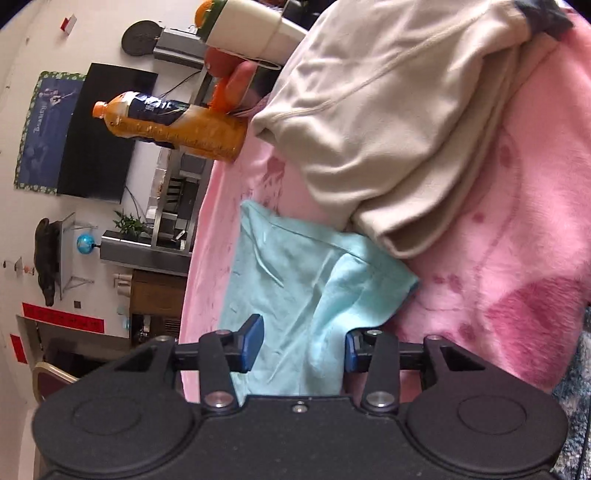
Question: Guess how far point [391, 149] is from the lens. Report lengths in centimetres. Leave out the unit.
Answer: 12.2

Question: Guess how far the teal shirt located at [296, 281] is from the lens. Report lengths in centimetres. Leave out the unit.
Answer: 20.6

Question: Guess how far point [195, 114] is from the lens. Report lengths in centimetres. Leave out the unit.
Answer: 40.5

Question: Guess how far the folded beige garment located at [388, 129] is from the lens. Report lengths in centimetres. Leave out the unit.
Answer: 12.4

